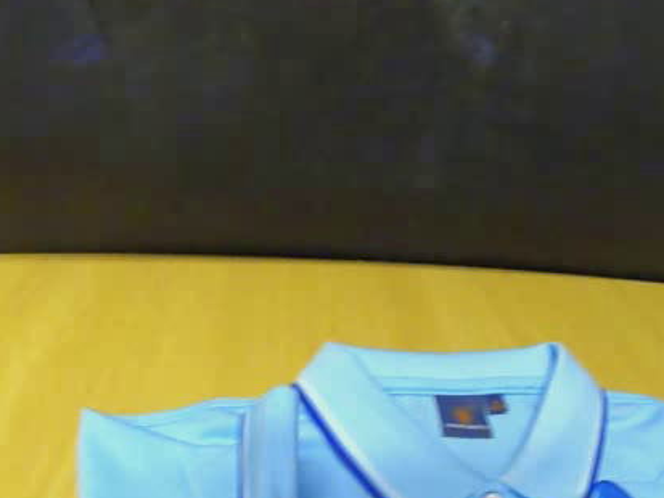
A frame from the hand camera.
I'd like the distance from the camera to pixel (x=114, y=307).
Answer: 28.9 cm
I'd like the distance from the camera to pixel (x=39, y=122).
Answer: 27.4 cm
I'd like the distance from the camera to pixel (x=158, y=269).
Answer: 33.3 cm
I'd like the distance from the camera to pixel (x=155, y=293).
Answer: 30.7 cm
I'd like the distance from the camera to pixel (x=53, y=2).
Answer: 23.4 cm
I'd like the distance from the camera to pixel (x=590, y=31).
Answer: 27.3 cm
